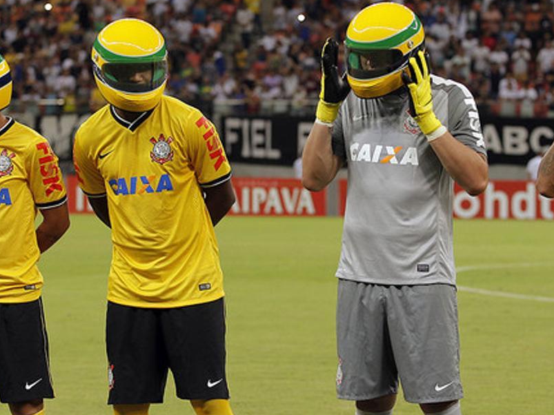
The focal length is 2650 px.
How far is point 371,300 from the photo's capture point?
11.3 meters

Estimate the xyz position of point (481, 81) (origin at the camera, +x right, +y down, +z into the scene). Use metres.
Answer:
(4.39, -2.71, 56.84)

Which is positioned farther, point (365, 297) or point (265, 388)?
point (265, 388)

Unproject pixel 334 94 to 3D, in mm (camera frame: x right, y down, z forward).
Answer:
(247, -483, 11265)

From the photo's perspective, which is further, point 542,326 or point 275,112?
point 275,112

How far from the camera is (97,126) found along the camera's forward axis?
11.9m

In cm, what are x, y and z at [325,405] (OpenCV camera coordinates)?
(32, 130, 1738)

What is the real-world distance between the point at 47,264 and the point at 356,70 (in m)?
22.8

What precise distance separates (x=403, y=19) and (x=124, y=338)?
1893mm

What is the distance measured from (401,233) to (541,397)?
22.4 ft

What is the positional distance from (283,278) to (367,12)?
780 inches

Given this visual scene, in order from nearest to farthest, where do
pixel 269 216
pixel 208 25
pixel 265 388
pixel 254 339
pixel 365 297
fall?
pixel 365 297, pixel 265 388, pixel 254 339, pixel 269 216, pixel 208 25

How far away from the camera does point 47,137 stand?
52116 mm

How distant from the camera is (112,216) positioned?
11889 millimetres

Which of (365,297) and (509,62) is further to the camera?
(509,62)

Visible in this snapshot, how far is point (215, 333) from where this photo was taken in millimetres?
11811

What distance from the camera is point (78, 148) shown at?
11983mm

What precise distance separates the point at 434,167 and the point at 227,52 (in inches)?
2078

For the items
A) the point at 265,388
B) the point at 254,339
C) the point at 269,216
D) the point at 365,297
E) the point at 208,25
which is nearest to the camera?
the point at 365,297

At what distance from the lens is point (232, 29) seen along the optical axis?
64.7 m

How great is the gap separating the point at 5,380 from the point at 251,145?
133ft

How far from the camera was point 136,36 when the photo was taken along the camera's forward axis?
39.1ft

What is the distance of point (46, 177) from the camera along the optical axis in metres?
12.6
